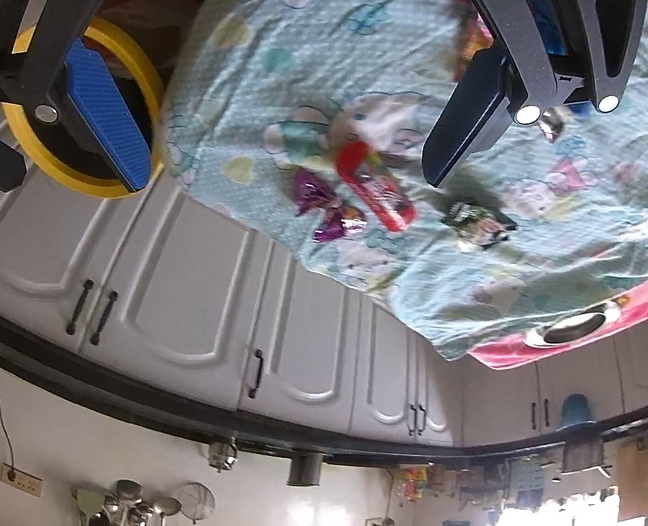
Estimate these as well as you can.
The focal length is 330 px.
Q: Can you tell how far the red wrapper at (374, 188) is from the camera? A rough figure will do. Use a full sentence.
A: The red wrapper at (374, 188) has a depth from the camera of 10 inches.
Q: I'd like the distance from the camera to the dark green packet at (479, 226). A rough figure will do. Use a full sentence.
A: The camera sees the dark green packet at (479, 226) at a depth of 12 inches.
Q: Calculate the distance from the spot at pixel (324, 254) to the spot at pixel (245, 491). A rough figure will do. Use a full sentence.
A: The real-world distance between the spot at pixel (324, 254) and the spot at pixel (245, 491) is approximately 50 inches.
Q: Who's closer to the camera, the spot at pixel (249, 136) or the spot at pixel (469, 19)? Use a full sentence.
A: From the camera's viewpoint, the closer of the spot at pixel (249, 136) and the spot at pixel (469, 19) is the spot at pixel (469, 19).
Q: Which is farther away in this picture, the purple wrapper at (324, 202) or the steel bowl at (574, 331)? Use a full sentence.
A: As for the purple wrapper at (324, 202) and the steel bowl at (574, 331), the farther away is the steel bowl.
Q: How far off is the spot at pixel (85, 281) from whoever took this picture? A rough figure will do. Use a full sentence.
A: The range from the camera to the spot at pixel (85, 281) is 22 inches.
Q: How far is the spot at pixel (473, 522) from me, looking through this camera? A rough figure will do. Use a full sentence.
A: The distance from the camera to the spot at pixel (473, 522) is 56 inches.
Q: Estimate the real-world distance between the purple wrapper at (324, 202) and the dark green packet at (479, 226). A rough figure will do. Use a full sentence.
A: The purple wrapper at (324, 202) and the dark green packet at (479, 226) are 6 inches apart.
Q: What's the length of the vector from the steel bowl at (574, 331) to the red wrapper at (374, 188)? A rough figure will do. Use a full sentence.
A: distance from the steel bowl at (574, 331) to the red wrapper at (374, 188) is roughly 20 inches
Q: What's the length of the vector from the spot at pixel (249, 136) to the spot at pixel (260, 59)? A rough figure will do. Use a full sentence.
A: The spot at pixel (260, 59) lies at a distance from the spot at pixel (249, 136) of about 3 inches.
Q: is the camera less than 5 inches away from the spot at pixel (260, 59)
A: no
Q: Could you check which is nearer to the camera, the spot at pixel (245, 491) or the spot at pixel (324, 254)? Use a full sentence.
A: Looking at the spot at pixel (245, 491) and the spot at pixel (324, 254), the camera sits closer to the spot at pixel (324, 254).
